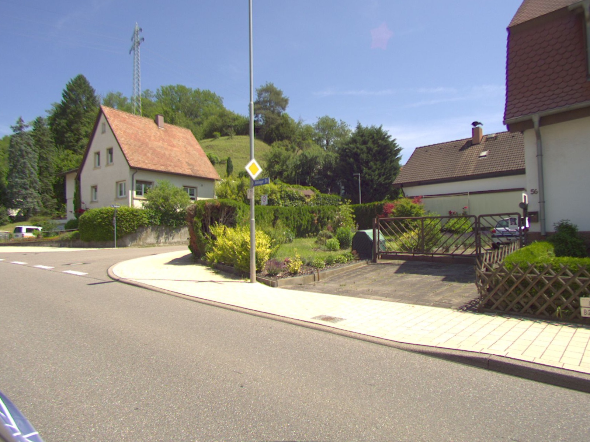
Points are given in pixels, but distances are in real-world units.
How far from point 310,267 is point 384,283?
2527 millimetres

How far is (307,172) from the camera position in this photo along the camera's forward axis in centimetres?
4547

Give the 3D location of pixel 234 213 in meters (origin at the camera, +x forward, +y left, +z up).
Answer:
(13.95, 2.28, 0.29)

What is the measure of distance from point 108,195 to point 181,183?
18.9 feet

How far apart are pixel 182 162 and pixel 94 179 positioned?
733 centimetres

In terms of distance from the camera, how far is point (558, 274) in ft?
17.6

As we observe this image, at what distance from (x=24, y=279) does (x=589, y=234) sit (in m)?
15.1

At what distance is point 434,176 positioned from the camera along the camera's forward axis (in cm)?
2804

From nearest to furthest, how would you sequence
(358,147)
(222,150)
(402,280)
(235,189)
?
(402,280) → (235,189) → (358,147) → (222,150)

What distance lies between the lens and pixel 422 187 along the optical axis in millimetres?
28821

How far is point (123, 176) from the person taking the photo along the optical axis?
2834 centimetres

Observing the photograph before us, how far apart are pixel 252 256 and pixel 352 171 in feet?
111

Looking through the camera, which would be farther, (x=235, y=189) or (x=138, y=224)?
(x=235, y=189)

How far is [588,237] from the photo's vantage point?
27.6 feet

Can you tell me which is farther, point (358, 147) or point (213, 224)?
point (358, 147)

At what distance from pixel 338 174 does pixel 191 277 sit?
35287 mm

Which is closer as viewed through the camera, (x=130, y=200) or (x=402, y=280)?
(x=402, y=280)

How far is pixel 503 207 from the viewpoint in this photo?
2244cm

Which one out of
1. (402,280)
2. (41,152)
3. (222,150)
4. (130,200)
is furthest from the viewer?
(222,150)

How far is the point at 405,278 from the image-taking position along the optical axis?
30.7 feet

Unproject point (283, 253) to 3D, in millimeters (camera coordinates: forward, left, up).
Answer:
(13367, 435, -1171)

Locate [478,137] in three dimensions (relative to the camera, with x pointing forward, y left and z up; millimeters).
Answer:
(29375, -14647, 6441)

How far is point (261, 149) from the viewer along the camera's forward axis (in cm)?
6534
